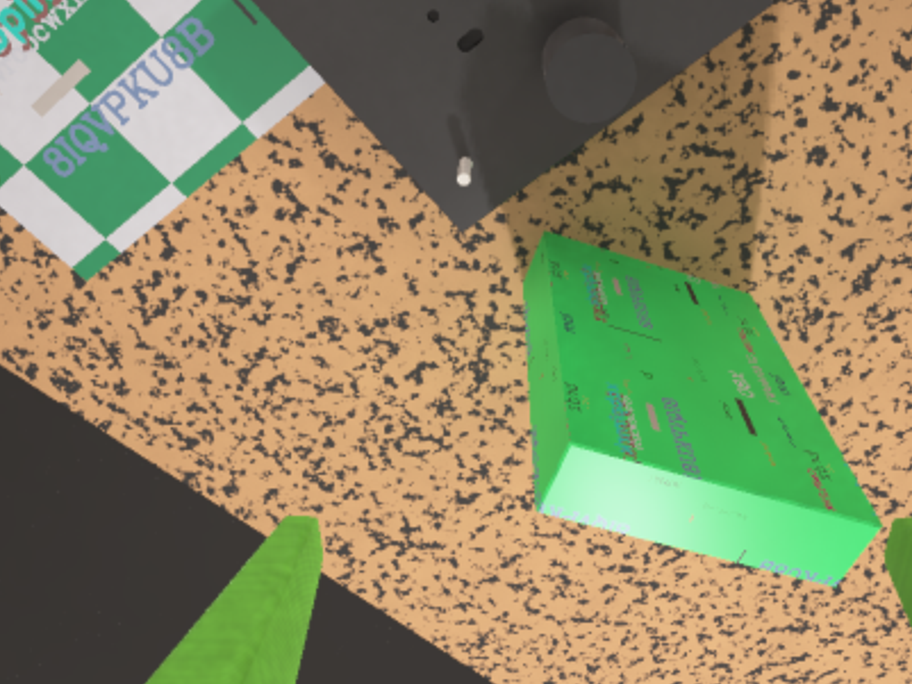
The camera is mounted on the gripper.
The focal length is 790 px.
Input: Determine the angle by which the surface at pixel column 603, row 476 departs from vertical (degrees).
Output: ~90°
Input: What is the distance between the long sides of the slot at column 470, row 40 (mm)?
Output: ~5 mm
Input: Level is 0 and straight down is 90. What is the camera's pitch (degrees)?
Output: ~57°
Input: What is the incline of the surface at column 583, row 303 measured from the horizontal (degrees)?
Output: ~90°
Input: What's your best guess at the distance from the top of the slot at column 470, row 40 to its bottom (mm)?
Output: ~7 mm
